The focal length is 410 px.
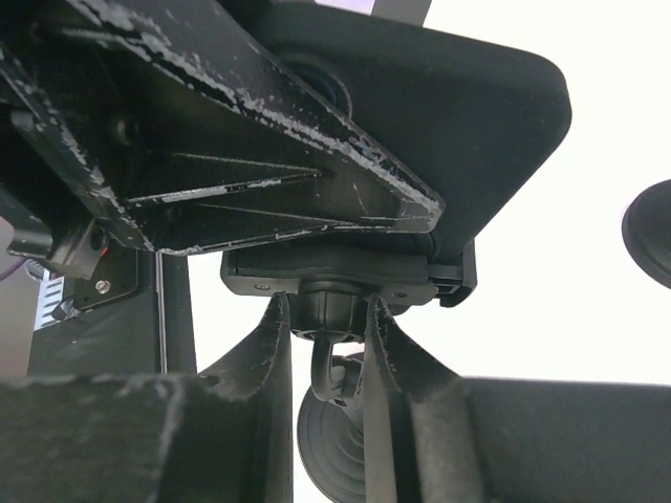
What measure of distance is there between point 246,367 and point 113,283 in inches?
15.21

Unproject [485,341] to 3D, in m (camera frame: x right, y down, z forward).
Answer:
(0.119, 0.067, 0.326)

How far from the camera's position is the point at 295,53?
0.261 ft

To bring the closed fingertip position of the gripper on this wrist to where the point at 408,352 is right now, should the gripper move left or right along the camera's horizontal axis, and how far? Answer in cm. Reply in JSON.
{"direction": "right", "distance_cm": 1.8}

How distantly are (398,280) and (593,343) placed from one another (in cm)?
25.5

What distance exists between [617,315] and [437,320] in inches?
5.40

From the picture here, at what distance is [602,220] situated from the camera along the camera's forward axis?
0.359 m

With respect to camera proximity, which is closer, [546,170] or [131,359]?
[131,359]

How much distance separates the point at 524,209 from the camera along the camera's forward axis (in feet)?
1.242

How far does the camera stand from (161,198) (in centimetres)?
9.6

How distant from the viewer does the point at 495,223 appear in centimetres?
37.7

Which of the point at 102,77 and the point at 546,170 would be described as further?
the point at 546,170

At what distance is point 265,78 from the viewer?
76 mm

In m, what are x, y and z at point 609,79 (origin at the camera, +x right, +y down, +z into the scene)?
(0.296, -0.193, 0.438)

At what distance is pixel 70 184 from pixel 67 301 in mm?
391

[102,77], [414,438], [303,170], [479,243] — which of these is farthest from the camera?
[479,243]

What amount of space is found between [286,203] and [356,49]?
0.046 metres

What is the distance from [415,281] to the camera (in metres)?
0.136

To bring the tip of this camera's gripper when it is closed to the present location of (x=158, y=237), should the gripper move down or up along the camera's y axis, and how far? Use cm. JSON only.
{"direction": "up", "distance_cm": 2.3}

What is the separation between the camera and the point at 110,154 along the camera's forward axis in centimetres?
8.5

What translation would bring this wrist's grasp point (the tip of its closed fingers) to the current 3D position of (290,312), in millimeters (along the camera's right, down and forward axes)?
(-13, 0, -18)

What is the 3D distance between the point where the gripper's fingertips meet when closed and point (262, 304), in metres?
0.241

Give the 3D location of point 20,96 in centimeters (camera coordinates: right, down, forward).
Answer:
(-5.4, -2.7, 6.9)

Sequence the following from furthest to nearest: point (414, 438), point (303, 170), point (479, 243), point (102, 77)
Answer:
point (479, 243)
point (303, 170)
point (102, 77)
point (414, 438)

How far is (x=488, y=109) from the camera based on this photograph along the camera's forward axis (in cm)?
8.5

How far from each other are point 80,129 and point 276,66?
0.038 m

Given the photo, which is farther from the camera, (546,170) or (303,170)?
(546,170)
